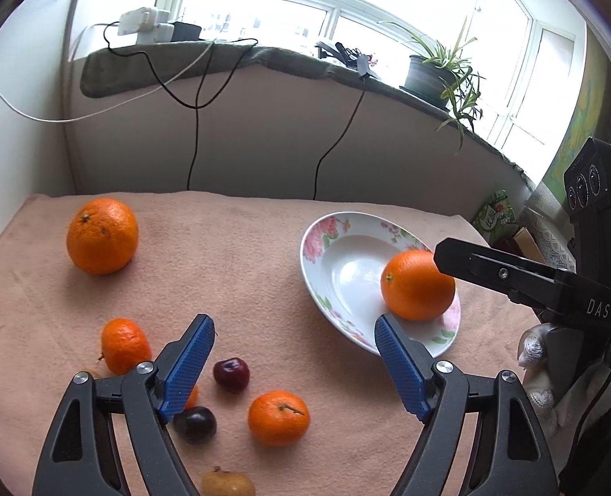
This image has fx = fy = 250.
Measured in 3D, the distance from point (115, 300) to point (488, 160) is ninety centimetres.
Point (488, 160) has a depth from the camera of fifty-eight centimetres.
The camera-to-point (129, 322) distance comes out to twelve centimetres.
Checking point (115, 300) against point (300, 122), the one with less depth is point (115, 300).
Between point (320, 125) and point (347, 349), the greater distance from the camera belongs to point (320, 125).
